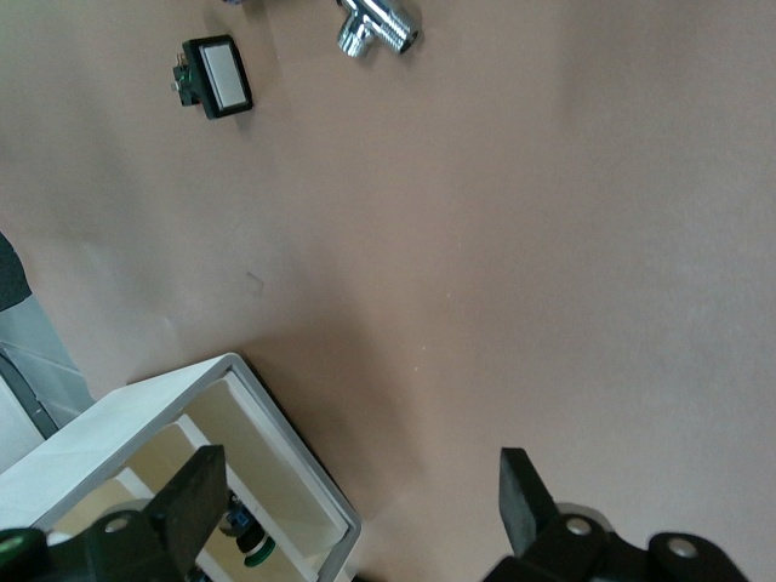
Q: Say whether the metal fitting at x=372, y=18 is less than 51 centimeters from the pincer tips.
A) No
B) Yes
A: B
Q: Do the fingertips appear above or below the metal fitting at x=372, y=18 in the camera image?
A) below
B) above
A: A
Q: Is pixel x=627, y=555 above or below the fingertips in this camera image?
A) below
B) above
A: A
